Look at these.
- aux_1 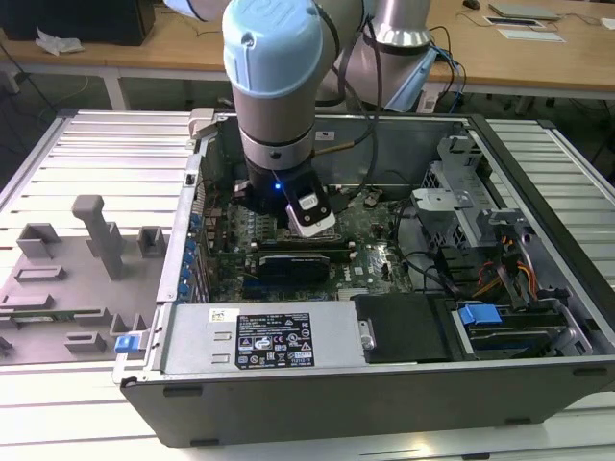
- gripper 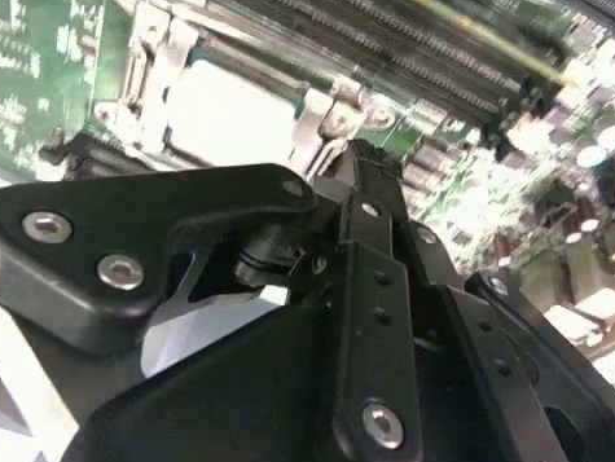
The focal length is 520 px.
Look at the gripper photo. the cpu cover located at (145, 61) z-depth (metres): 0.18
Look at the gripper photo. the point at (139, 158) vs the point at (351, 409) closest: point at (351, 409)
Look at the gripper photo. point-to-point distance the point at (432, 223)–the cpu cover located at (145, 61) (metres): 0.13
